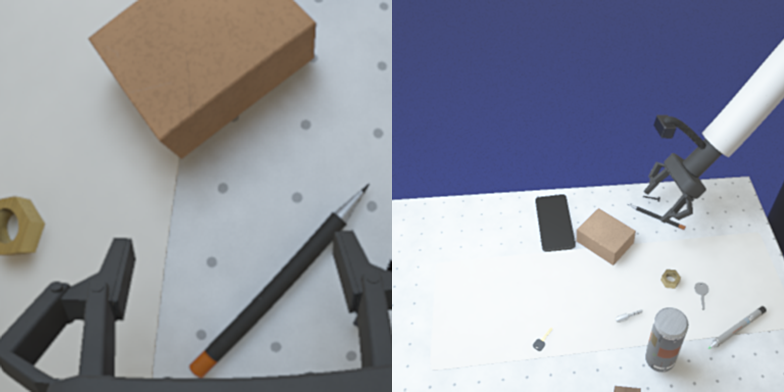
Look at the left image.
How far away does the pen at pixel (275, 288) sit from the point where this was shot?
It's 21.8 cm away.
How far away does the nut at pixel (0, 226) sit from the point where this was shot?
It's 25.8 cm away.
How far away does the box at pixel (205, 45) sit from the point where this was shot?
It's 20.5 cm away.
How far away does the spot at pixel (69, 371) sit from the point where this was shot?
It's 24.5 cm away.
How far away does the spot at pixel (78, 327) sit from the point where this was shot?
It's 24.7 cm away.
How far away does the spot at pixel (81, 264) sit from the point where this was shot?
It's 25.1 cm away.
